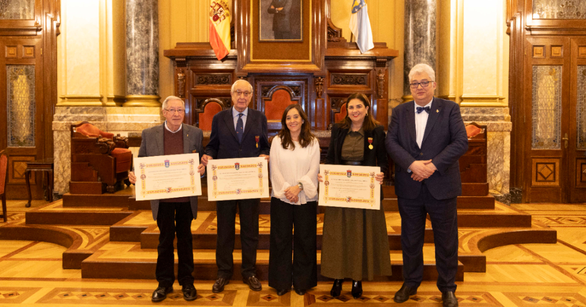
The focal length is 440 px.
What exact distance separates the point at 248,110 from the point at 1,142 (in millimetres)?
6148

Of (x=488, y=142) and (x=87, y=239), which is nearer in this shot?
(x=87, y=239)

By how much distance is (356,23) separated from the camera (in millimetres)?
7297

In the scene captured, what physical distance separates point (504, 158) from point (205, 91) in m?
4.90

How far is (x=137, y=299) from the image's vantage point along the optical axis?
10.9 feet

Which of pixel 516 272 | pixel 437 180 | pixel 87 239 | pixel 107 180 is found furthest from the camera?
pixel 107 180

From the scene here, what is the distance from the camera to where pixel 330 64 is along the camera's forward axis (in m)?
7.46

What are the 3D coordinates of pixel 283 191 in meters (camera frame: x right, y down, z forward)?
(-0.07, 0.27, 3.14)

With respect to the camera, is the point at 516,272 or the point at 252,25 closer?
the point at 516,272

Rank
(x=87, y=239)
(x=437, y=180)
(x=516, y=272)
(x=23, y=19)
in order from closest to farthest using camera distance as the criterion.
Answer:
(x=437, y=180), (x=516, y=272), (x=87, y=239), (x=23, y=19)

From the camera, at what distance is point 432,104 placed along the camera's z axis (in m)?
3.12

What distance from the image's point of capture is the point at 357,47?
7.43m

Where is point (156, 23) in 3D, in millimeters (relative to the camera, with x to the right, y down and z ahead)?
(-2322, -2217, 7566)

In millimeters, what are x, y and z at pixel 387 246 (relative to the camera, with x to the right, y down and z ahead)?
(681, 675, 3211)

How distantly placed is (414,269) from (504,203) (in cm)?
431

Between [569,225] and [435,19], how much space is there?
12.2ft

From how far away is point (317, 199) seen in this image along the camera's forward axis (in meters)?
3.28

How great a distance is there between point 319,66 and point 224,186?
4.41m

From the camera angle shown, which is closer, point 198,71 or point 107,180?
point 107,180

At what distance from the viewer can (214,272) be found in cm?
377

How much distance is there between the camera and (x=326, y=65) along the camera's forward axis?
7461mm

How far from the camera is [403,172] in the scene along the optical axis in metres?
3.14

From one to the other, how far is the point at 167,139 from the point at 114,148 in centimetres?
383
